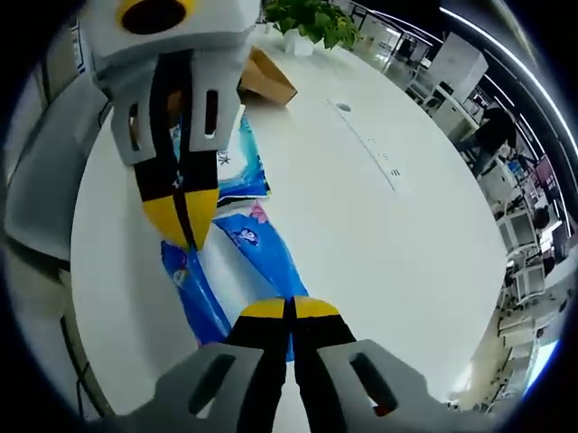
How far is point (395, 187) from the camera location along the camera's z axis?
0.311 meters

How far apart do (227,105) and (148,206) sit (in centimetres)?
7.1

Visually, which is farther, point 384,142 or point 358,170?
point 384,142

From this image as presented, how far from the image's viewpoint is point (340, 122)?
36.7cm

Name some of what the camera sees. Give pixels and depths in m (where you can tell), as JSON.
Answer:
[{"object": "round white table", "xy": [397, 262], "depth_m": 0.241}, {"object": "potted plant", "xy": [312, 23]}, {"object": "brown cardboard box", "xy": [268, 79], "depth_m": 0.262}, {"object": "slot strip", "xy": [375, 153], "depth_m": 0.343}]

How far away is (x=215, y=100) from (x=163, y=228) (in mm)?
80

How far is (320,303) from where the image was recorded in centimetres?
9.3

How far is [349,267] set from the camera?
0.732 feet

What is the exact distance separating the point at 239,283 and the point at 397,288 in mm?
217

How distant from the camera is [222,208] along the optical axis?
178 millimetres

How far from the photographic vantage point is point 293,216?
0.239 m

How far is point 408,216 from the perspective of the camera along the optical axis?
0.942ft

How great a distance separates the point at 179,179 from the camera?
97mm

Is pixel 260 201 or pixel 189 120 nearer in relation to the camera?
pixel 189 120

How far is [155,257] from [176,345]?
0.339ft

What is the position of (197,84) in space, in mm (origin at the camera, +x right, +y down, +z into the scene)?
(-48, -67, 74)

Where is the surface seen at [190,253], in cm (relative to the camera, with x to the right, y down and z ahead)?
(-6.9, 2.7, 11.7)

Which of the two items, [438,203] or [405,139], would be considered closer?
[438,203]
